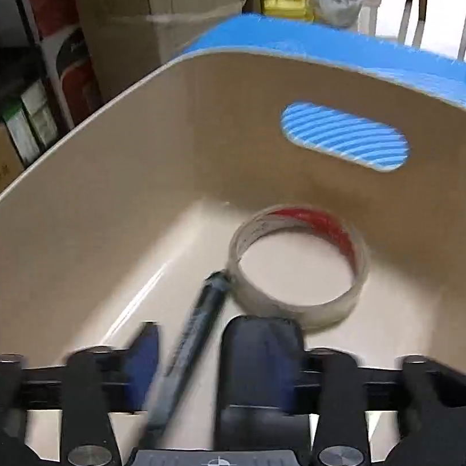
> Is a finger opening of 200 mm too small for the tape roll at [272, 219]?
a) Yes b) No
b)
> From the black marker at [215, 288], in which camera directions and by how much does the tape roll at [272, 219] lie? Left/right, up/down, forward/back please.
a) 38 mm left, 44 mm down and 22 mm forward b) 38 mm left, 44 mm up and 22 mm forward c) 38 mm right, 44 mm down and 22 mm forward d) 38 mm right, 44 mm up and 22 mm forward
d)
